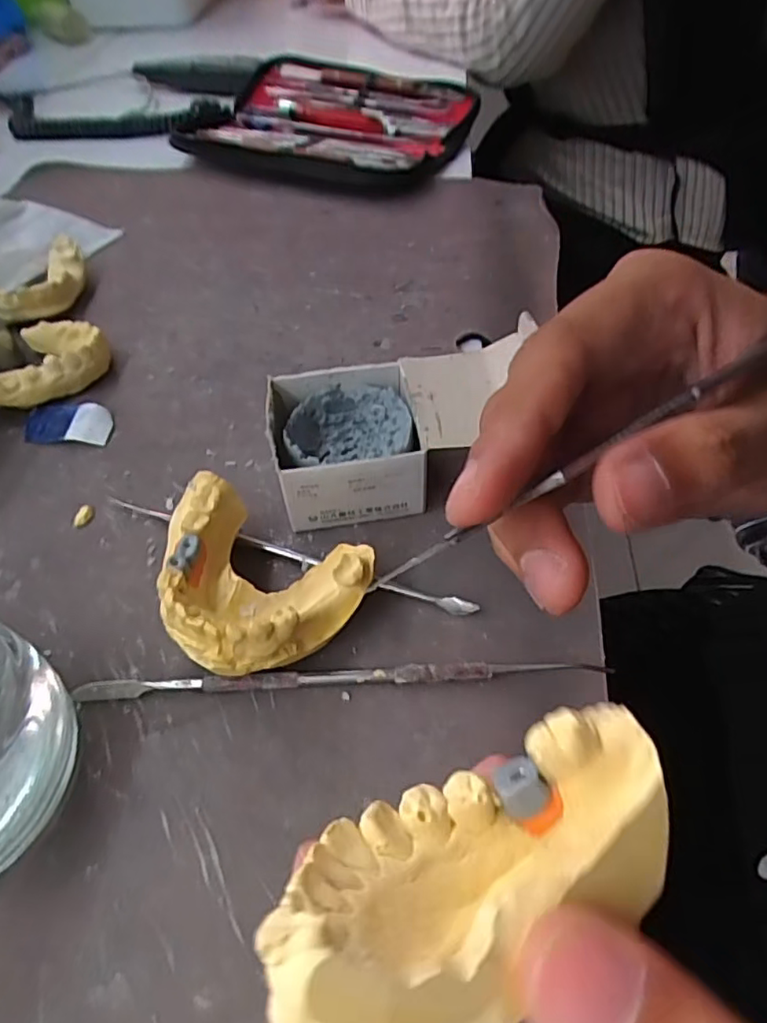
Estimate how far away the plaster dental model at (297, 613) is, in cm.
20.4
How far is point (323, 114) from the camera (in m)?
0.47
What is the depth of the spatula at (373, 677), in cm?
20.0
